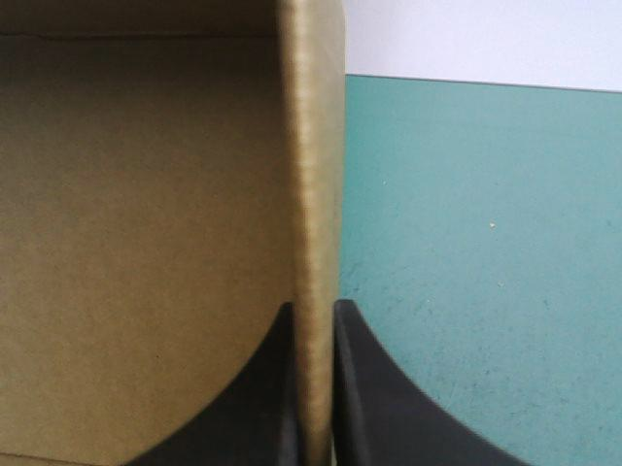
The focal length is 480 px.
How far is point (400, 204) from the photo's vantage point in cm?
42.4

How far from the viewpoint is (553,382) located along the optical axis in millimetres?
340

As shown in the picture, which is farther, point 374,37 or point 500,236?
point 374,37

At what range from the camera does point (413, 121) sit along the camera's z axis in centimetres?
46.7

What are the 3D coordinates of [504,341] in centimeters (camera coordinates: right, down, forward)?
(14.4, 9.7, 35.7)

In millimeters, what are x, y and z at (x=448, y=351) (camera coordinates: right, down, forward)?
(103, 106, 360)

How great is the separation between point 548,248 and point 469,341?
102mm

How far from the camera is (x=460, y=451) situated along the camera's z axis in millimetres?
61

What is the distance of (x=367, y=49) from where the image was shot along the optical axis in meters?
0.52

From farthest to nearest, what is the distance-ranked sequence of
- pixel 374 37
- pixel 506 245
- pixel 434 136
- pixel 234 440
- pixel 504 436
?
1. pixel 374 37
2. pixel 434 136
3. pixel 506 245
4. pixel 504 436
5. pixel 234 440

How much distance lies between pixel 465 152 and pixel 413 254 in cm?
11.3

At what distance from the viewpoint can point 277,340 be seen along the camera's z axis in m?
0.10

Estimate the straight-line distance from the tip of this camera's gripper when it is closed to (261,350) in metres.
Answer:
0.03

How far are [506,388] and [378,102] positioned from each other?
0.933ft

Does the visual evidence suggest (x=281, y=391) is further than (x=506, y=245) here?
No

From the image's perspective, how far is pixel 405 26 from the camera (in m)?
0.53

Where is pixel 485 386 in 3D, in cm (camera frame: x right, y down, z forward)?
(12.5, 12.6, 34.5)

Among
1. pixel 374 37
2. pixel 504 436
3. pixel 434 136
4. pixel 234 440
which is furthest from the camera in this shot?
pixel 374 37

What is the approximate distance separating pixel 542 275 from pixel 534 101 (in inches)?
6.95

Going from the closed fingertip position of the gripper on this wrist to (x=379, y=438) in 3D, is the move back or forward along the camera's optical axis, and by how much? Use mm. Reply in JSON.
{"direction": "back", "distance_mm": 57}

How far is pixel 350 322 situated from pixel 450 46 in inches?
18.44

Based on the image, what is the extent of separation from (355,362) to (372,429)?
20 millimetres

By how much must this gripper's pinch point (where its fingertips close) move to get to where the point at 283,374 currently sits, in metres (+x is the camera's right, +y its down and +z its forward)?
(-0.006, -0.003, -0.037)

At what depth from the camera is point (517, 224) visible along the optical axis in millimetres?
400

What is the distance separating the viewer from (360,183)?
1.446 ft

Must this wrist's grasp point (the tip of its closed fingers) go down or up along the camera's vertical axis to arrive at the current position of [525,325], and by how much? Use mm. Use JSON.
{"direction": "down", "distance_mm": 54}

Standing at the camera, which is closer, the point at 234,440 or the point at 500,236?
the point at 234,440
